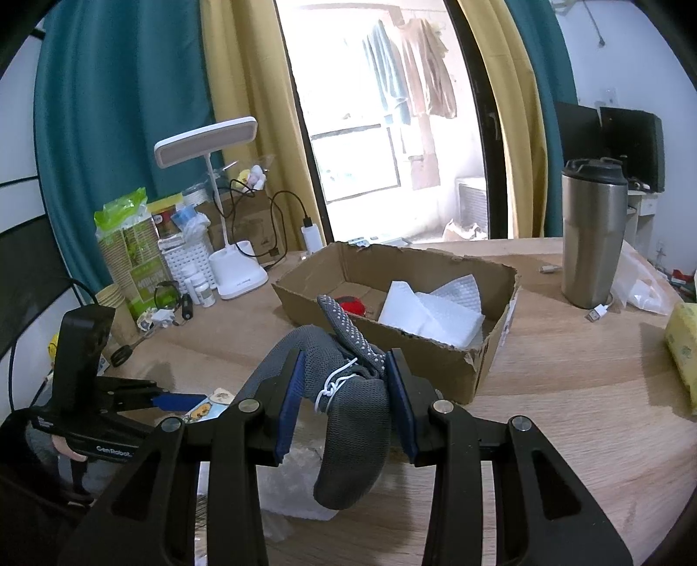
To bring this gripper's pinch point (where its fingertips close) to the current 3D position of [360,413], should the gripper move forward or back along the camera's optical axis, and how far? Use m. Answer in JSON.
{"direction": "back", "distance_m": 0.033}

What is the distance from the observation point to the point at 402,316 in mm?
261

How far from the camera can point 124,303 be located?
383mm

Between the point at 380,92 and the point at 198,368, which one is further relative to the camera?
the point at 380,92

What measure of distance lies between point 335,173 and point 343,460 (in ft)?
7.928

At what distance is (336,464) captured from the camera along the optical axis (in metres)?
0.086

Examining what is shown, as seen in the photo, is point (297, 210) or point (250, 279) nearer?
point (250, 279)

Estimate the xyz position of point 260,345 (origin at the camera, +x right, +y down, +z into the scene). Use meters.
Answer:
(-0.109, 0.078, 0.332)

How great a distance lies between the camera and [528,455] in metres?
0.049

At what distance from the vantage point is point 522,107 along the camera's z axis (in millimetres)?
600

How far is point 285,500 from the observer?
5.25 inches

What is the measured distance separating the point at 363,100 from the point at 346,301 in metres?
1.907

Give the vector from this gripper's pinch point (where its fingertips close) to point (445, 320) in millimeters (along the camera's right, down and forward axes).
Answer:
(103, 0, 132)

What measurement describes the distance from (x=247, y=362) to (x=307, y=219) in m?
0.269

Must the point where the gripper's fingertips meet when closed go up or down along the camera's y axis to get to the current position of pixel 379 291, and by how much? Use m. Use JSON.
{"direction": "up", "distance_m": 0.028}

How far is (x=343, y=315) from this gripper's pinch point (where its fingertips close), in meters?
0.024

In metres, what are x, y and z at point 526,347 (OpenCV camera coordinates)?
(0.181, 0.062, 0.218)

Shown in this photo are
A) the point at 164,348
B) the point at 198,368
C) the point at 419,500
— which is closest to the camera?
the point at 419,500

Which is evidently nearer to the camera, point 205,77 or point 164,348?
point 164,348

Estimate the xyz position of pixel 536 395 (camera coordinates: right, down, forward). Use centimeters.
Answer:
(16.1, 9.3, 16.9)

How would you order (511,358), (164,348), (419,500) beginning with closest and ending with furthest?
1. (419,500)
2. (511,358)
3. (164,348)

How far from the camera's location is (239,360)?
31.1cm

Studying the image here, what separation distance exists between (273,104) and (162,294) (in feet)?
1.646

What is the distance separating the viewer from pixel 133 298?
43.6cm

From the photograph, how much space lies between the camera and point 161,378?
299 mm

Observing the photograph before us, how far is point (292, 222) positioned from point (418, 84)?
143.8cm
